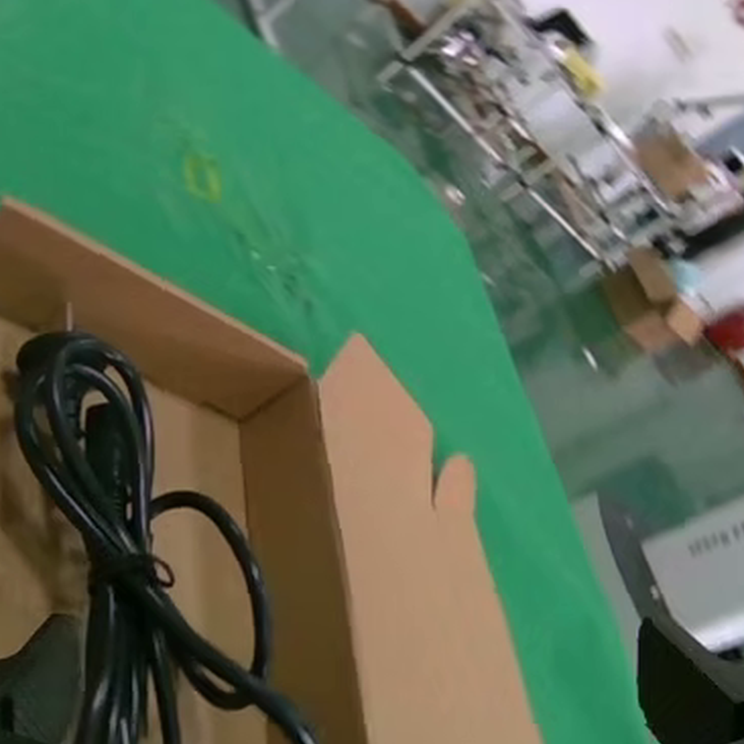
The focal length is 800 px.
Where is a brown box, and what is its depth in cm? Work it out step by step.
Pixel: (641, 291)
Opposite edges: (626, 269), (675, 344)
Size in the image = sqrt((675 - 626)^2 + (344 - 269)^2) = 90 px
True size: about 58.1 cm
Depth = focal length * true size / size in the image = 800 * 58.1 / 90 = 516.4 cm
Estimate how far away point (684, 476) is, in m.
4.117
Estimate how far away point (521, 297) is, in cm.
391.5
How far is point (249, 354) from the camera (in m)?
0.389
